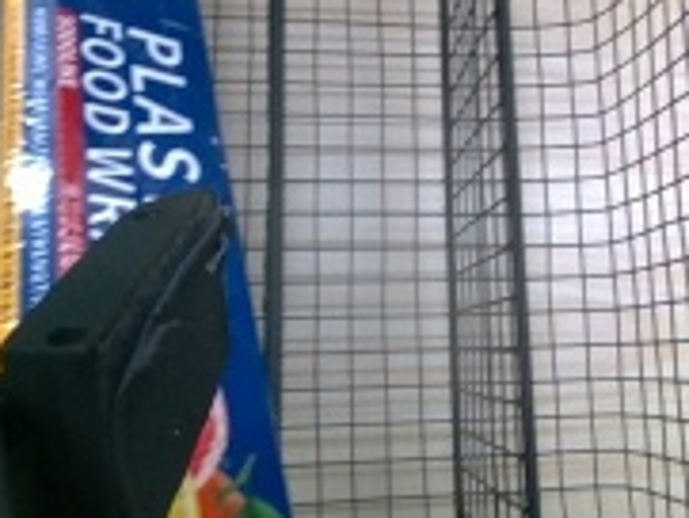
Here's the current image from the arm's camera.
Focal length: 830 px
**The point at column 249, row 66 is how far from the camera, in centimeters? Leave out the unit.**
35

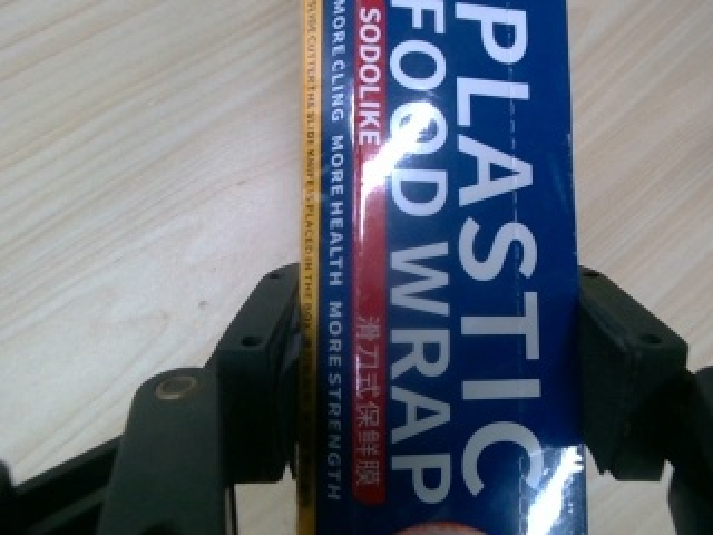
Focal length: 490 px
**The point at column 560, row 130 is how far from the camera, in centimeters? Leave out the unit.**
9

